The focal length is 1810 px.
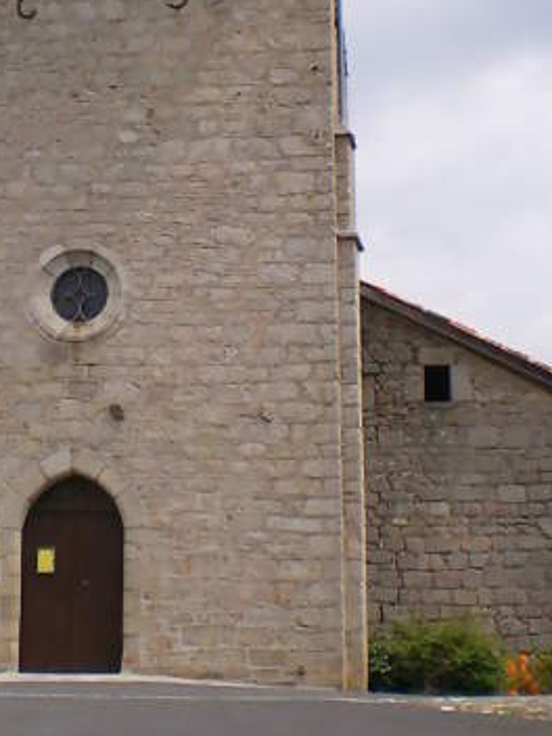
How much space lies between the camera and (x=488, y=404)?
2118 centimetres

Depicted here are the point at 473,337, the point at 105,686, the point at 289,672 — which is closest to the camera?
the point at 105,686

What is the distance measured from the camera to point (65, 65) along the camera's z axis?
1931 cm

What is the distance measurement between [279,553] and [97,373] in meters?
2.61

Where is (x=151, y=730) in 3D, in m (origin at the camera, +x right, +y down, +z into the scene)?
(-0.72, 2.08, 10.61)

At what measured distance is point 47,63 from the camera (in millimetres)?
19358

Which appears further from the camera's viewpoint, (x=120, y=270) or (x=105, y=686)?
(x=120, y=270)

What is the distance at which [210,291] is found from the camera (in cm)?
1875

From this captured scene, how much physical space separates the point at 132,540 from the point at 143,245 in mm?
3060

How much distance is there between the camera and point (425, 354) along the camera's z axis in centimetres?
2134

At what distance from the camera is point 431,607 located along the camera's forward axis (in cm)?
2073

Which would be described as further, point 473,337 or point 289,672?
point 473,337

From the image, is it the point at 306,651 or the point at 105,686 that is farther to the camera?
the point at 306,651

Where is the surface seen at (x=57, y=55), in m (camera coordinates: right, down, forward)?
(-2.35, -3.38, 19.34)

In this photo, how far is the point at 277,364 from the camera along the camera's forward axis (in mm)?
18484

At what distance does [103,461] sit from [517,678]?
4.60 m

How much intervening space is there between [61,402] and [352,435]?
2983 millimetres

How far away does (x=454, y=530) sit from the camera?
2086 centimetres

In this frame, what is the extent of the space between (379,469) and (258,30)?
5.25 meters

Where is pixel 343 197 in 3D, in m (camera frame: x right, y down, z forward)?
(0.71, -1.79, 19.10)

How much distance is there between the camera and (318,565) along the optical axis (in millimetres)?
18102

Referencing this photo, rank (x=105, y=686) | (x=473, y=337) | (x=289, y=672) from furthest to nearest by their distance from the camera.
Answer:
(x=473, y=337)
(x=289, y=672)
(x=105, y=686)

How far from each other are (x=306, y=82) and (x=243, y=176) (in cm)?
121
